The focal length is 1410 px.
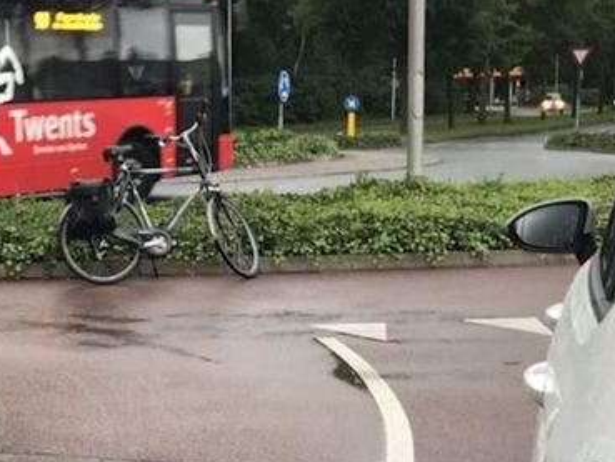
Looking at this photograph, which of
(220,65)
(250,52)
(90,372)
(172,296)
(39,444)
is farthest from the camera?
(250,52)

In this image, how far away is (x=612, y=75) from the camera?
79823mm

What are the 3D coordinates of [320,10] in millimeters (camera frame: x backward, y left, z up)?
(-46887, -346, 7080)

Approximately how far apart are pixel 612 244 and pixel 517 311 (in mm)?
7850

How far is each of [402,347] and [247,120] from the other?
5533cm

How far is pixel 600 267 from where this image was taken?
3.24m

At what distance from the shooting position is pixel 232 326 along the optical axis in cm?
1026

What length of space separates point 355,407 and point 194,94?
46.1 ft

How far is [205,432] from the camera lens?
696cm

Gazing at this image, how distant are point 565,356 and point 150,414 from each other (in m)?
4.78

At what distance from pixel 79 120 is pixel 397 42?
28.3 meters

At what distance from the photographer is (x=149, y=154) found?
19703 millimetres

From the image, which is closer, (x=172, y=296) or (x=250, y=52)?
(x=172, y=296)

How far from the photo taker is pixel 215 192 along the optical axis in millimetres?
12605

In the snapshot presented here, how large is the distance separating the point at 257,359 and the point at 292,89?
57.4m

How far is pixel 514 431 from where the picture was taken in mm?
7096

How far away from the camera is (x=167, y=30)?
20.6 meters

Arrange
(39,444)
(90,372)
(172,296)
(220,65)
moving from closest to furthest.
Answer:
(39,444) → (90,372) → (172,296) → (220,65)

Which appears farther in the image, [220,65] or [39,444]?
[220,65]

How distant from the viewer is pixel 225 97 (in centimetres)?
2206

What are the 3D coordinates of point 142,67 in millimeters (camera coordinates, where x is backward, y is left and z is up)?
(-20146, 2347, 2325)

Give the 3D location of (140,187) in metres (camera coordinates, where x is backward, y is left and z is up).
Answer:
(-12.94, 1.53, 0.40)
